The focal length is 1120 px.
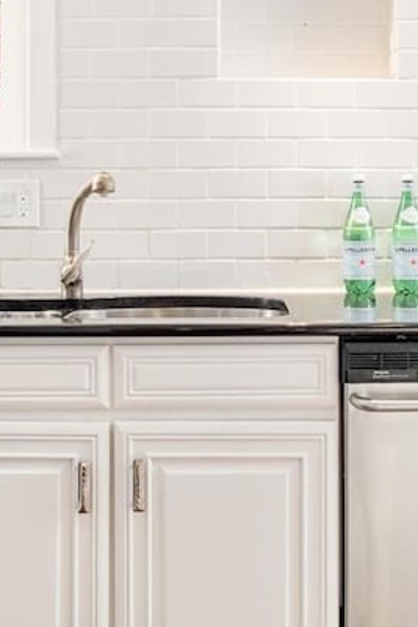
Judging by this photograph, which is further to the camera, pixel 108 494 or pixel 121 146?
pixel 121 146

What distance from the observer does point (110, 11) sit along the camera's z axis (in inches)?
116

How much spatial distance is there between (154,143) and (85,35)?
345 millimetres

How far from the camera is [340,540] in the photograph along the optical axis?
2.47 m

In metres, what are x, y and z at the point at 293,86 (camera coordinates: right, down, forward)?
(0.23, -0.61, 2.96)

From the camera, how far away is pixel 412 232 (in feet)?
9.33

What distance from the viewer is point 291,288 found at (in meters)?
3.03

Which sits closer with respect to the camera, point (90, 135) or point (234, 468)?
point (234, 468)

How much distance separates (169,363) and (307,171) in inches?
32.4

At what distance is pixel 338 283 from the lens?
3047 millimetres

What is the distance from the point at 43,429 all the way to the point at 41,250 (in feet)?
2.35

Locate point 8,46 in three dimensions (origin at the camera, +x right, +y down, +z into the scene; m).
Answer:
(-0.56, -0.75, 3.08)

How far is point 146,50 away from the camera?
9.73 feet

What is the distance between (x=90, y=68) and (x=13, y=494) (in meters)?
1.17

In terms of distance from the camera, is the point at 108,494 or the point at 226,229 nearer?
the point at 108,494

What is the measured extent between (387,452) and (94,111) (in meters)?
1.22

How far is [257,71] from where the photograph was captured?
3.10 m

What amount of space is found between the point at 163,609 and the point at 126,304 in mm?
840

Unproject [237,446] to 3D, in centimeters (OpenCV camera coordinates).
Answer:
(6, 28, 244)

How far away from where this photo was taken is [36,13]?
2.94 m

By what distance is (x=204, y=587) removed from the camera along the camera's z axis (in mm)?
2462
